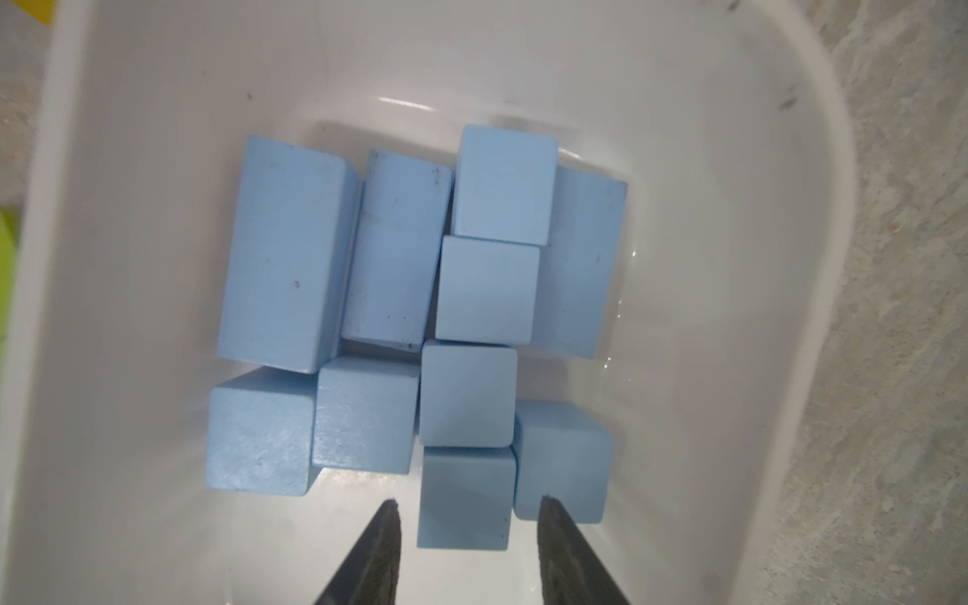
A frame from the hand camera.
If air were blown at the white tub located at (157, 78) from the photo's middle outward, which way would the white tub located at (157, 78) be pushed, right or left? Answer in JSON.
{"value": "left"}
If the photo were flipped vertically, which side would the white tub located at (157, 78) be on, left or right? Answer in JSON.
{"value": "left"}
